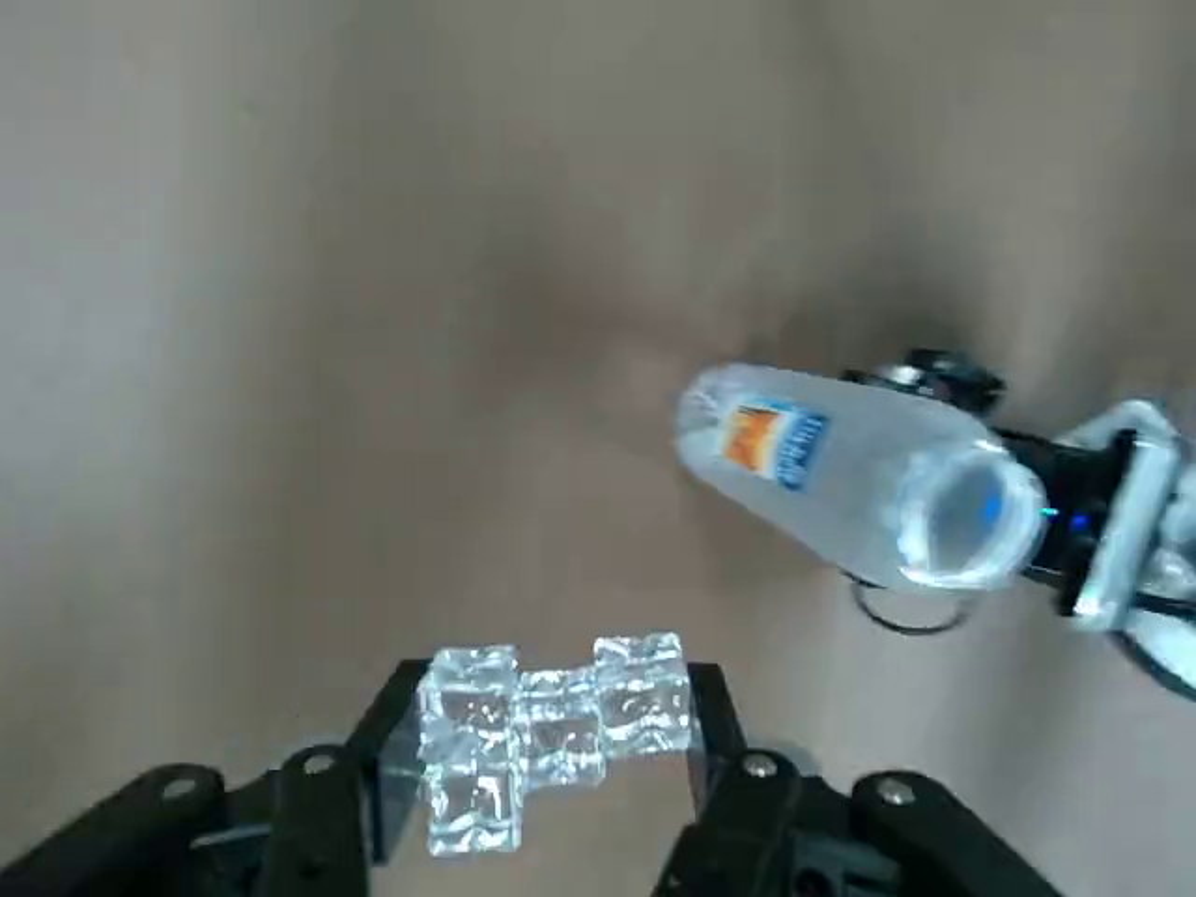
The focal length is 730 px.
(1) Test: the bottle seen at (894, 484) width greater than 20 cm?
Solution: nope
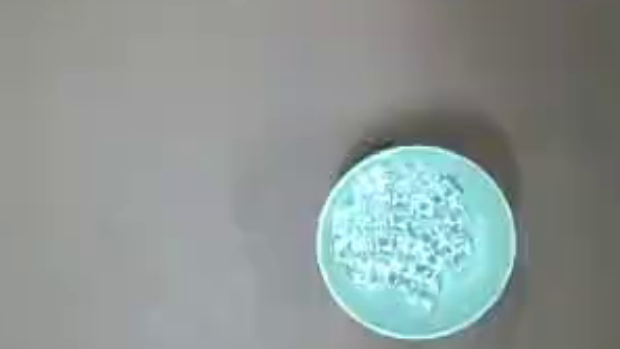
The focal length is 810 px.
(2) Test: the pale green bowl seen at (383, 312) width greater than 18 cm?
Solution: nope
